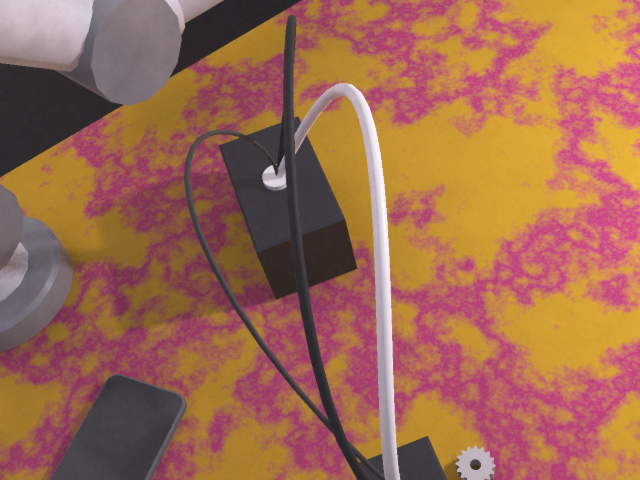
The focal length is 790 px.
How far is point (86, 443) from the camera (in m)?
0.634
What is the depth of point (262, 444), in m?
0.617
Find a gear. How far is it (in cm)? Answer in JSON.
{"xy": [478, 460], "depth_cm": 57.0}
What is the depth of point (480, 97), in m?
0.787
